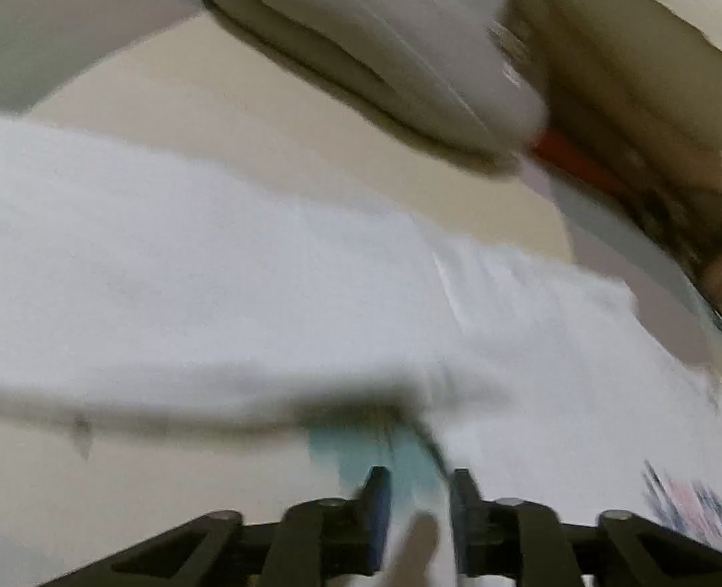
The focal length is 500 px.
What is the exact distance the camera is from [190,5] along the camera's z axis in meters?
0.31

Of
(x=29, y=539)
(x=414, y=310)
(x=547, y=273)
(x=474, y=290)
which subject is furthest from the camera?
(x=547, y=273)

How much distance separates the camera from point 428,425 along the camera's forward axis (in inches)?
7.25

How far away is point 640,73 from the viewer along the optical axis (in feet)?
1.50

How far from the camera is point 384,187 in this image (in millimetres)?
278

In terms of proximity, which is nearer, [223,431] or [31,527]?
[31,527]

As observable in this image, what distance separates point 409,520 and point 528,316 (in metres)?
0.15

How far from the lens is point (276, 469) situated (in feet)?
0.47

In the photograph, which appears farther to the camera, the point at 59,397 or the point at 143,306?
the point at 143,306

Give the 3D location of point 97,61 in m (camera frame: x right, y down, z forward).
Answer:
(-0.143, -0.128, 0.219)

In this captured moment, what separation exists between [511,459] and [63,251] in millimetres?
191

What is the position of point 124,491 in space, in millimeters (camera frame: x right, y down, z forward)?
(-65, 50, 115)

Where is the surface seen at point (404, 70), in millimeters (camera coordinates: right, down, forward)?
(26, -153, 316)

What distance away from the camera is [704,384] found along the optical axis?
35.3 cm

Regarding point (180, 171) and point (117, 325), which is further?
point (180, 171)

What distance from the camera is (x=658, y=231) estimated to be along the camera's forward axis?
52.8 cm

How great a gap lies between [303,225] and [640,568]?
191 millimetres

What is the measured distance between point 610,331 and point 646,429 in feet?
0.23

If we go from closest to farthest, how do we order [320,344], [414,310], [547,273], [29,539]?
1. [29,539]
2. [320,344]
3. [414,310]
4. [547,273]

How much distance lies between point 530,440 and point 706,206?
597 mm

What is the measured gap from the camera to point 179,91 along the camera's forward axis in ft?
0.78

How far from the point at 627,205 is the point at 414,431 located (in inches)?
19.80

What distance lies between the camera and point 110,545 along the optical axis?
0.339 feet
